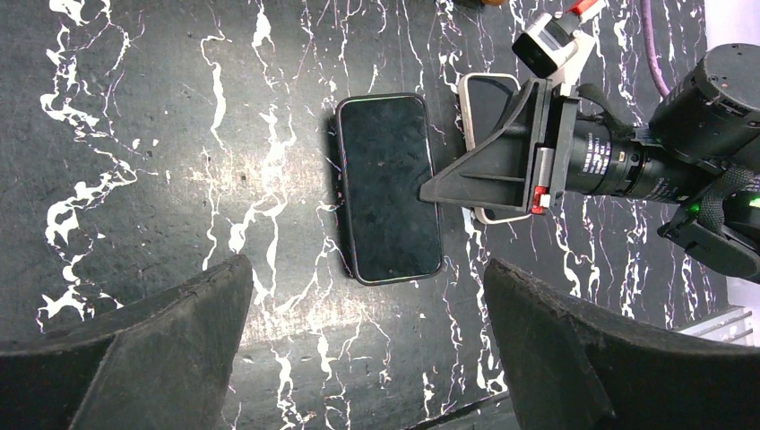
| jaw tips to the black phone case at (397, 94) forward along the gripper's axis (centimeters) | 19.4 |
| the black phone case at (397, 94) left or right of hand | right |
